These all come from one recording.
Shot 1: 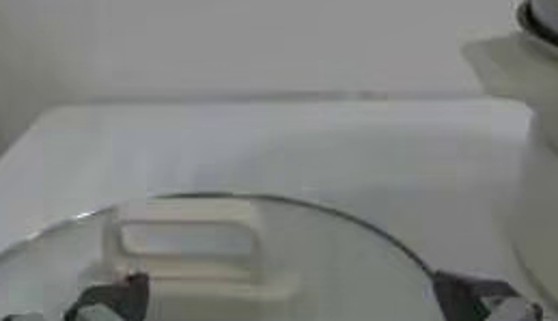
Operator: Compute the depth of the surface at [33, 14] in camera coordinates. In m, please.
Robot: 0.697 meters.
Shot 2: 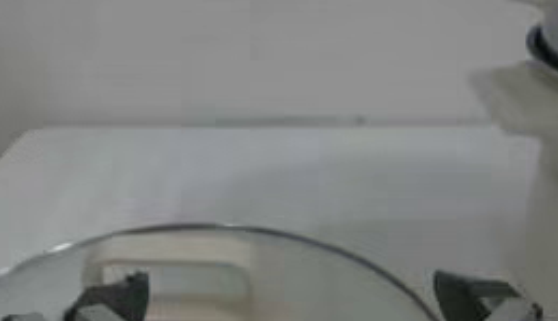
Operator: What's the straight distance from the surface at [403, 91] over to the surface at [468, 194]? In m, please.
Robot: 0.169 meters.
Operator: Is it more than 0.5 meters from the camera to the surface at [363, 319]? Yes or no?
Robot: No.
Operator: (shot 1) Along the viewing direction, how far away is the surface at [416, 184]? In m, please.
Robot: 0.540 meters.
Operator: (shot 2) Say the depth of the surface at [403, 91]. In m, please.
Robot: 0.690 meters.
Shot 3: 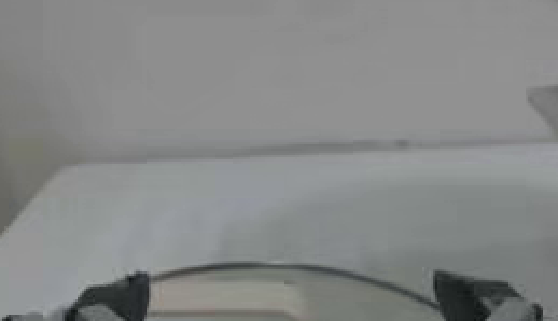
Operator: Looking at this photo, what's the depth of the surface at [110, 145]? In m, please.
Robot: 0.685 meters.
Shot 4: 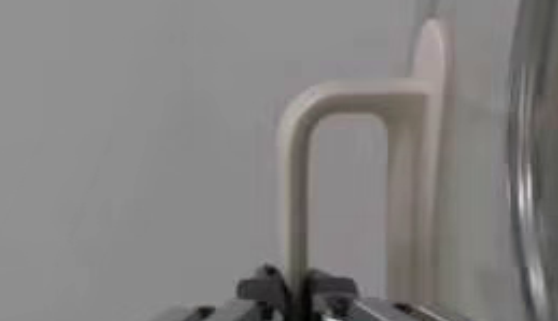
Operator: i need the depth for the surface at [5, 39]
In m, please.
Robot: 0.516 meters.
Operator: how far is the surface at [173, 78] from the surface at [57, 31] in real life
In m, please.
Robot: 0.093 meters.
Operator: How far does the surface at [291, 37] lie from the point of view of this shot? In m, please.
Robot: 0.530 meters.
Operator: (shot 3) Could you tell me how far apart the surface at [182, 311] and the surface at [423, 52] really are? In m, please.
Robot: 0.412 meters.
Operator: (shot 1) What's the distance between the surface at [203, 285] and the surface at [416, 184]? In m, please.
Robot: 0.230 meters.
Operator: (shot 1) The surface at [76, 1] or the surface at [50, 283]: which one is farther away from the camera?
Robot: The surface at [76, 1].
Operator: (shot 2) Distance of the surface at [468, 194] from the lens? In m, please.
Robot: 0.551 meters.
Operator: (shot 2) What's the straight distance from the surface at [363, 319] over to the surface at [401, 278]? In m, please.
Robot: 0.059 meters.
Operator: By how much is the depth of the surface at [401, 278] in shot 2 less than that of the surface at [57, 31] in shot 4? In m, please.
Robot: 0.073 meters.
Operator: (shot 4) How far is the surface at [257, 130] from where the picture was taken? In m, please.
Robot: 0.537 meters.
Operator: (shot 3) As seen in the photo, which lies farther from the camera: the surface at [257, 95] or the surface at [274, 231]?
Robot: The surface at [257, 95].
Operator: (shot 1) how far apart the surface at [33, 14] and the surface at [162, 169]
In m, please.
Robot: 0.248 meters.
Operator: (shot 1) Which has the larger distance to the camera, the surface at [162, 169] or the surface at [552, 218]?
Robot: The surface at [162, 169].
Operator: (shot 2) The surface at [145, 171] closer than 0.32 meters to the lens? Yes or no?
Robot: No.
